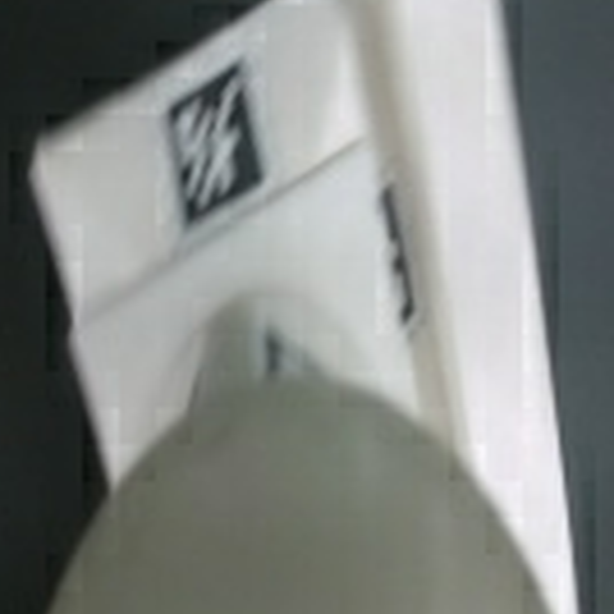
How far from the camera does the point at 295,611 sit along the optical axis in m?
0.071

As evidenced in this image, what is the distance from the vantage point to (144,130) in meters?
0.167

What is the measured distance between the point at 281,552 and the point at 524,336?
0.362ft

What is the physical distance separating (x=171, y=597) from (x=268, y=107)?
10.9 centimetres

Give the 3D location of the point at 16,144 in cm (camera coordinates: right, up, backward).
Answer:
(-7.3, 2.3, -18.1)

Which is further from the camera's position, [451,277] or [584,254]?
[584,254]

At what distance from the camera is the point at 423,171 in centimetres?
16.4

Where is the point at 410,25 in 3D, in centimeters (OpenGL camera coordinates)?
(2.2, 3.4, -15.7)

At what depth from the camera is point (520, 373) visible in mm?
171

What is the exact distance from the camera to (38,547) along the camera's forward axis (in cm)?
19.8

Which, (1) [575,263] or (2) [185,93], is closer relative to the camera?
(2) [185,93]

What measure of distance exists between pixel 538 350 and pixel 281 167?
0.064 metres

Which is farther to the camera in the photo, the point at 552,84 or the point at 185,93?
the point at 552,84

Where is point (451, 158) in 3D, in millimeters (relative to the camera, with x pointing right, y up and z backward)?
(31, 18, -160)

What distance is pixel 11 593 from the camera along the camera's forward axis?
199 millimetres

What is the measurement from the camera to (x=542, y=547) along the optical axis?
0.179 meters

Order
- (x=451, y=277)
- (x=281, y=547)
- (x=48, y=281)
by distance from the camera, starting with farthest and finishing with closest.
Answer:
(x=48, y=281) > (x=451, y=277) > (x=281, y=547)

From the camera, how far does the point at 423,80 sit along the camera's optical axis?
15.8 cm

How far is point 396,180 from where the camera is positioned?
17.4 centimetres

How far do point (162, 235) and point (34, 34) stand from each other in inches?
1.76

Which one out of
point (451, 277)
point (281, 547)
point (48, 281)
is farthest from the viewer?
point (48, 281)

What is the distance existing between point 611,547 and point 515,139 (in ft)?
0.299

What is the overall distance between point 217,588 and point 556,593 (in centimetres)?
13.4
